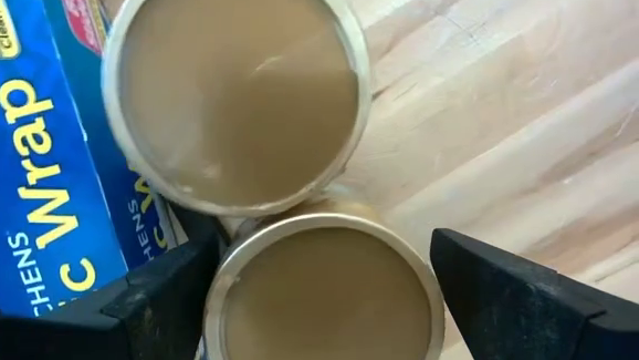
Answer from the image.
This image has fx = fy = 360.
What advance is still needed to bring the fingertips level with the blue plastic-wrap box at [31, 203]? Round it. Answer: ~3 cm.
